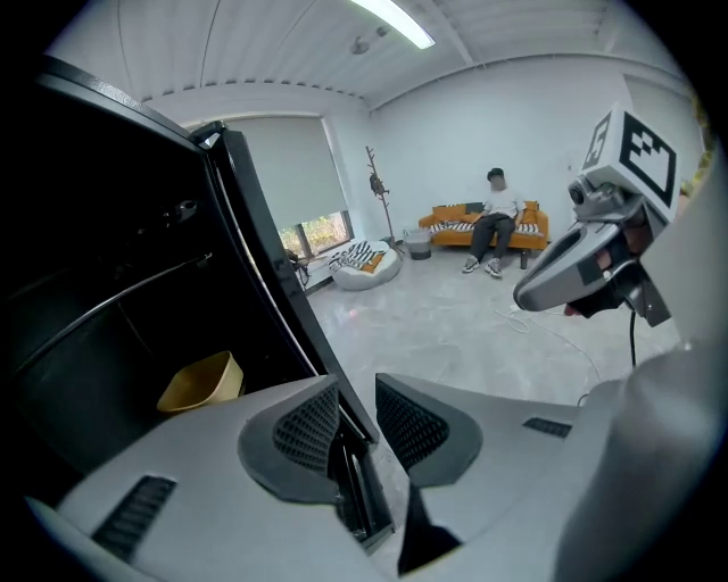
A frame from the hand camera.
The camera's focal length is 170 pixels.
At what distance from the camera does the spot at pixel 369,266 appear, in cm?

approximately 201.7 centimeters

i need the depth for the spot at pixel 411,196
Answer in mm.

approximately 2745 millimeters

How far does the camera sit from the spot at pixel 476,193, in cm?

approximately 206.1 centimeters

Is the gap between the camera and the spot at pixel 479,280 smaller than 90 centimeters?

nope

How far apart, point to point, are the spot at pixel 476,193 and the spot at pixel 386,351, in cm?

approximately 258.0 centimeters

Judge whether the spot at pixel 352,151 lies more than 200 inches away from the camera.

nope

